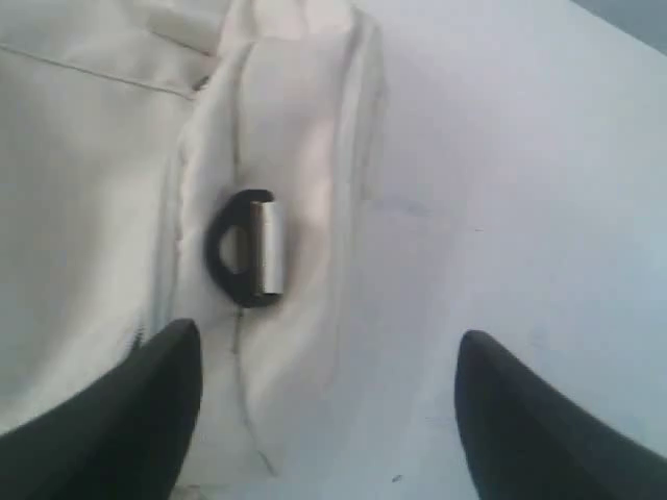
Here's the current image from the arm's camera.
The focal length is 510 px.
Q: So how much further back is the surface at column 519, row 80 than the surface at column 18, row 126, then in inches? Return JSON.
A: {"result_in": 5.9}
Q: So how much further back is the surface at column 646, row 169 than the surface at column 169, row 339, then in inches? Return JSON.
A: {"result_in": 13.0}
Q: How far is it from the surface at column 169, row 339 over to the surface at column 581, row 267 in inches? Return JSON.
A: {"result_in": 14.8}
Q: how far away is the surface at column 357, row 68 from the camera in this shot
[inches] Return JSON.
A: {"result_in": 9.5}
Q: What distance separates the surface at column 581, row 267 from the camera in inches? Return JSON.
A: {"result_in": 15.9}
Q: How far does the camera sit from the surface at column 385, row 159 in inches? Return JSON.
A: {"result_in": 15.7}
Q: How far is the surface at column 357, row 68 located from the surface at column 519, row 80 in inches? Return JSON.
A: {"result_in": 9.8}
